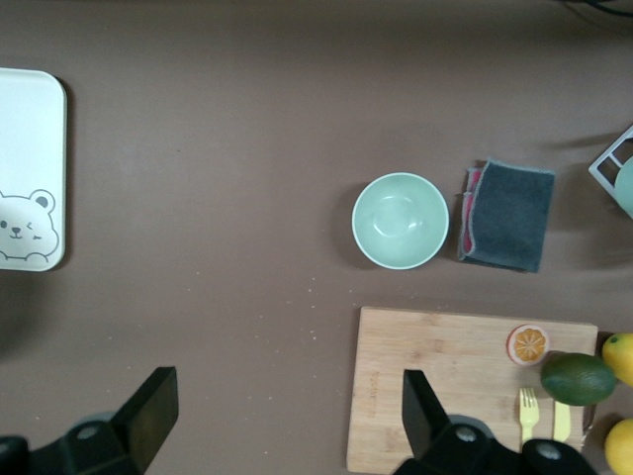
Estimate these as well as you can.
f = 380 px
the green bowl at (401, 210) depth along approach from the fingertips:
35.3 cm.
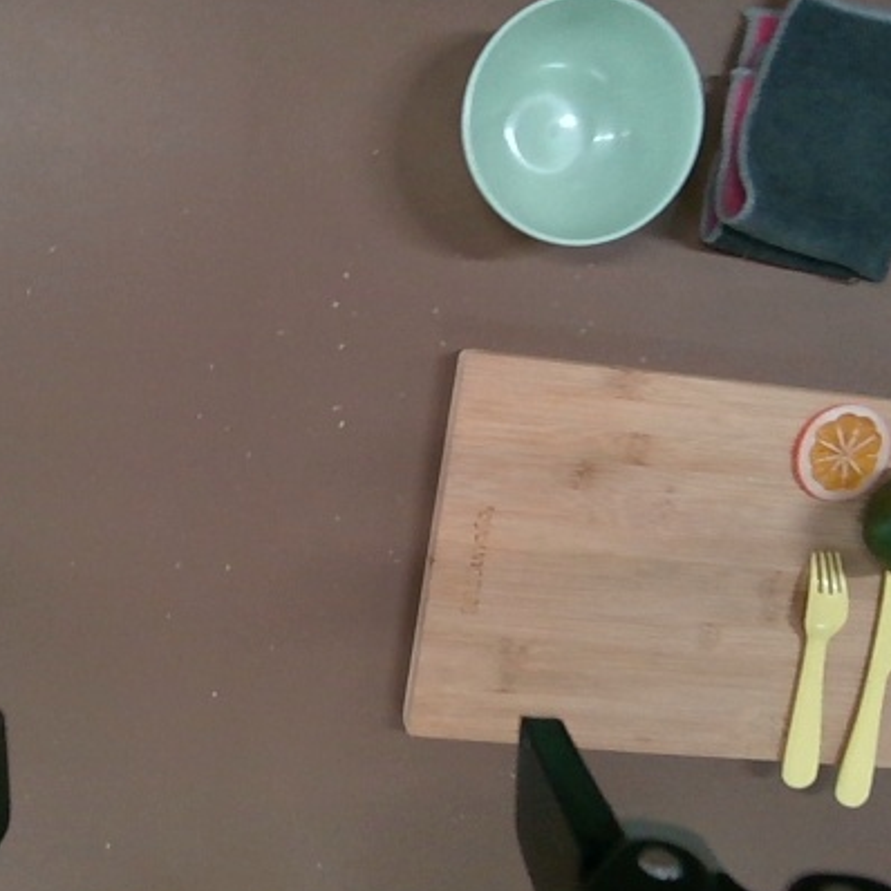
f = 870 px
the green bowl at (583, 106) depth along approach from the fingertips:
31.5 cm.
